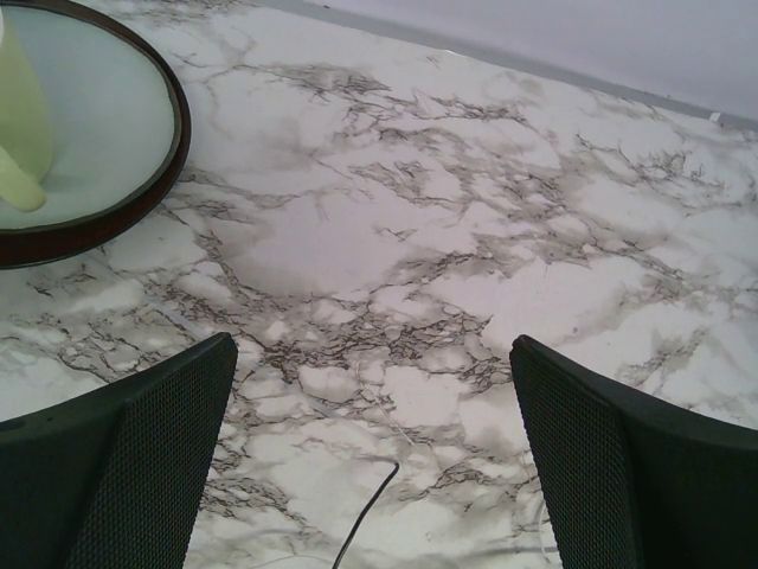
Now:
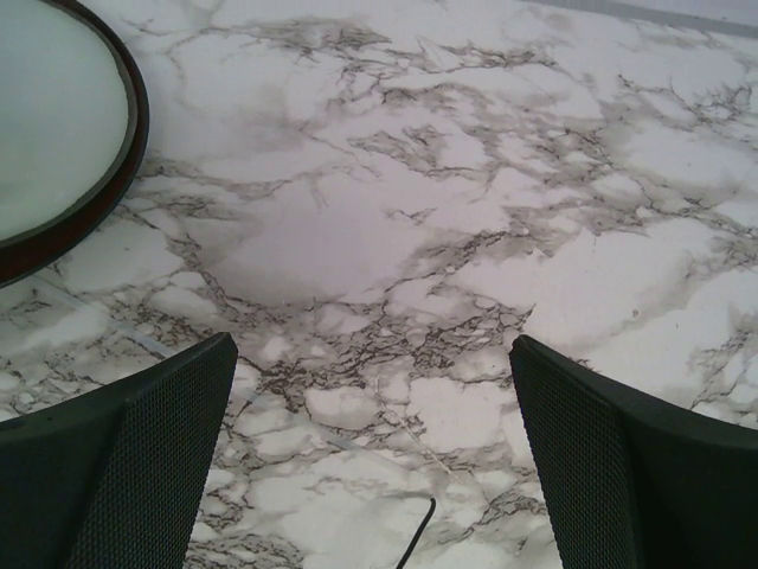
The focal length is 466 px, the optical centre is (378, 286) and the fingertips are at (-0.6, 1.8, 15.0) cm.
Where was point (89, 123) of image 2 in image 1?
[141, 135]
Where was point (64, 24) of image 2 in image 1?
[127, 52]
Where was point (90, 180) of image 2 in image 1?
[138, 181]
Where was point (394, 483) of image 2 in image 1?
[366, 448]
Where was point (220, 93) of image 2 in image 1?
[246, 119]
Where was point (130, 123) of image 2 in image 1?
[175, 138]
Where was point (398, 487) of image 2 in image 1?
[369, 452]
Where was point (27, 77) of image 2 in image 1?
[94, 93]
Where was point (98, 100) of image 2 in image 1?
[151, 116]
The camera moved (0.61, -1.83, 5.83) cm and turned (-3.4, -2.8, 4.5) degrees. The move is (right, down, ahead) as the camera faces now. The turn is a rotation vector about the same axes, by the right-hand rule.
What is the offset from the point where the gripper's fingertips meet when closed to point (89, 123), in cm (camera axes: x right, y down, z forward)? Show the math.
In image 1: (141, 135)
Lens distortion: small
With the camera's turn undone = (141, 135) rotated by (3.4, 2.8, -4.5) degrees = (153, 126)
Parallax in x = 153 − 89 = 64 px
Pixels from centre = 153 − 378 = -225 px
Depth = (focal length × move right − pixels from centre × move ahead) ÷ parallax = (466 × 0.61 − (-225) × 5.83) ÷ 64 = (284.26 − (-1311.75)) ÷ 64 = 1596.01 ÷ 64 = 24.9 cm
Right of the camera ≈ -15.7 cm
Down from the camera ≈ -8.7 cm
Offset = (right, down, depth) − fingertips = (-15.7, -8.7, 24.9) − (-0.6, 1.8, 15.0) = (-15.1, -10.5, 9.9) cm
If I closed now, would that point be between the fingertips? no
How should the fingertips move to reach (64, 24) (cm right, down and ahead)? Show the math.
In image 1: (127, 52)
Lens distortion: small
With the camera's turn undone = (127, 52) rotated by (3.4, 2.8, -4.5) degrees = (130, 43)
Parallax in x = 130 − 64 = 66 px
Pixels from centre = 130 − 378 = -248 px
Depth = (focal length × move right − pixels from centre × move ahead) ÷ parallax = (466 × 0.61 − (-248) × 5.83) ÷ 66 = (284.26 − (-1445.84)) ÷ 66 = 1730.1 ÷ 66 = 26.2 cm
Right of the camera ≈ -17.9 cm
Down from the camera ≈ -14.9 cm
Offset = (right, down, depth) − fingertips = (-17.9, -14.9, 26.2) − (-0.6, 1.8, 15.0) = (-17.3, -16.7, 11.2) cm
If I closed now, would that point be between the fingertips? no
